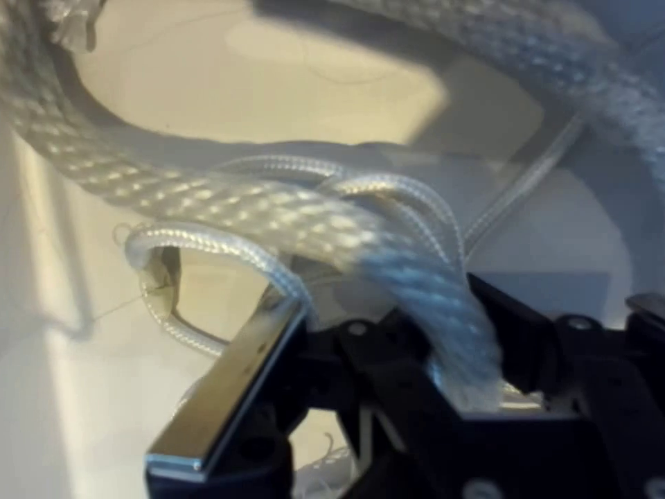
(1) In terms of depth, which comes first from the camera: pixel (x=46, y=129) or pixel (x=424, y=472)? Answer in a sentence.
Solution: Between pixel (x=46, y=129) and pixel (x=424, y=472), the one more in the foreground is pixel (x=424, y=472).
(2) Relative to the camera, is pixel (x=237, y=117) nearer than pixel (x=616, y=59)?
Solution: no
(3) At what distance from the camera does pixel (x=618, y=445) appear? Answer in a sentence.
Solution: Pixel (x=618, y=445) is at a depth of 75 mm.
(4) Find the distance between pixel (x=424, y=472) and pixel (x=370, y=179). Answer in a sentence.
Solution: A string stretched from pixel (x=424, y=472) to pixel (x=370, y=179) would measure 94 mm.
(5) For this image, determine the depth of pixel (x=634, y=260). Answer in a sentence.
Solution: Relative to the camera, pixel (x=634, y=260) sits at a depth of 169 mm.
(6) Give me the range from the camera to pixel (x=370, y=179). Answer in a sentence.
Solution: Measured from the camera, pixel (x=370, y=179) is 150 mm away.
